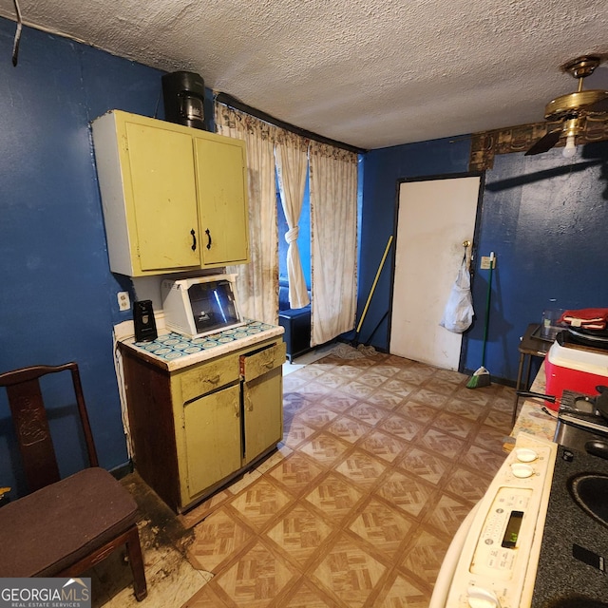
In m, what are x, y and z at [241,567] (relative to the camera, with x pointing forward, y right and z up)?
(1.50, -0.28, -1.19)

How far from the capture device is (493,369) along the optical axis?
10.8ft

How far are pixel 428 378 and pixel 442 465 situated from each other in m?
1.33

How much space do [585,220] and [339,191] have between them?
7.19ft

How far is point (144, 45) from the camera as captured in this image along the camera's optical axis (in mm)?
1630

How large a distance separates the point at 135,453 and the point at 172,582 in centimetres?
82

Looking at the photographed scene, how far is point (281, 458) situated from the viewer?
2.22m

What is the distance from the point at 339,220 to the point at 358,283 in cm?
88

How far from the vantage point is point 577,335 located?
140cm

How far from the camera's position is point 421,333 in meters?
3.72

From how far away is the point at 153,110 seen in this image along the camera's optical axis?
192 centimetres

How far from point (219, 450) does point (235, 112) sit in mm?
2253

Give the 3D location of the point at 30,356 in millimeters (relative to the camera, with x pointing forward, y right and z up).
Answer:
(1620, -1335, -258)

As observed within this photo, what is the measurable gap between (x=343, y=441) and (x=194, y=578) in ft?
4.05

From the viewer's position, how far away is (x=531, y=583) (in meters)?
0.57

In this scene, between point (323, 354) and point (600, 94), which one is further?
point (323, 354)

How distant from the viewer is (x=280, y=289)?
4.11 meters

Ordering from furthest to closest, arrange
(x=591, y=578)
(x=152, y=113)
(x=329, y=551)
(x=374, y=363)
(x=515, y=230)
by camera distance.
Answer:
1. (x=374, y=363)
2. (x=515, y=230)
3. (x=152, y=113)
4. (x=329, y=551)
5. (x=591, y=578)

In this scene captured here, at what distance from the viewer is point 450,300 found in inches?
132

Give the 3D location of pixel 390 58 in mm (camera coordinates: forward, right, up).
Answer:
(1707, 448, 1265)

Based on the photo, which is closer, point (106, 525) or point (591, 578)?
point (591, 578)

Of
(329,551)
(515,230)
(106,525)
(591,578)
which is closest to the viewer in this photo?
(591,578)

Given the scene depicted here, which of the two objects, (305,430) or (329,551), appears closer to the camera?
(329,551)
